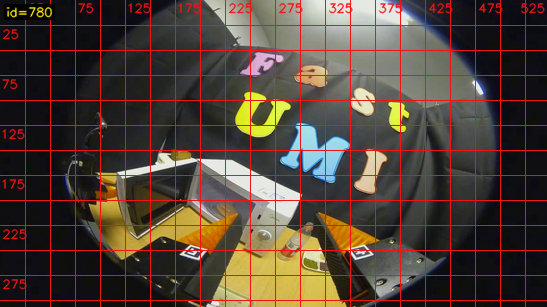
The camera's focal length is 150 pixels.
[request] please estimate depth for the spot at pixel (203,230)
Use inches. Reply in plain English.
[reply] The spot at pixel (203,230) lies at roughly 3.9 inches from the camera.
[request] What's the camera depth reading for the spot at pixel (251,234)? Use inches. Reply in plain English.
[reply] The camera depth at the spot at pixel (251,234) is 16.0 inches.
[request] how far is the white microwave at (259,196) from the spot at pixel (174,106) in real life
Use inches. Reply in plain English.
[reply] The distance from the spot at pixel (174,106) to the white microwave at (259,196) is 42.2 inches.
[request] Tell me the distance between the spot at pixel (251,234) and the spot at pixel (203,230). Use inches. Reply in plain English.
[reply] The distance separating the spot at pixel (251,234) and the spot at pixel (203,230) is roughly 15.0 inches.
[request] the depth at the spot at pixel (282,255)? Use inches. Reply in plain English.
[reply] From the viewpoint of this photo, the spot at pixel (282,255) is 16.2 inches away.
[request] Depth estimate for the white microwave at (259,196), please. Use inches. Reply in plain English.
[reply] The depth of the white microwave at (259,196) is 16.3 inches.
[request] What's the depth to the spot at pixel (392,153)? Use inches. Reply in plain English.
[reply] The range from the camera to the spot at pixel (392,153) is 26.1 inches.
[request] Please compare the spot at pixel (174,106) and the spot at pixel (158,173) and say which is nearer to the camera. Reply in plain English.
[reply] Of the spot at pixel (174,106) and the spot at pixel (158,173), the camera is closer to the spot at pixel (158,173).
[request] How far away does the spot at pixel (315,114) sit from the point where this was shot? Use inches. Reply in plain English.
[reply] The spot at pixel (315,114) lies at roughly 32.3 inches from the camera.
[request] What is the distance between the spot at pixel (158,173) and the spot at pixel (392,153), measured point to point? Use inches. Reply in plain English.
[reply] The real-world distance between the spot at pixel (158,173) and the spot at pixel (392,153) is approximately 43.8 inches.
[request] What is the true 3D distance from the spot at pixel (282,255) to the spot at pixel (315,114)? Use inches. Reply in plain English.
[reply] The distance of the spot at pixel (282,255) from the spot at pixel (315,114) is about 33.0 inches.
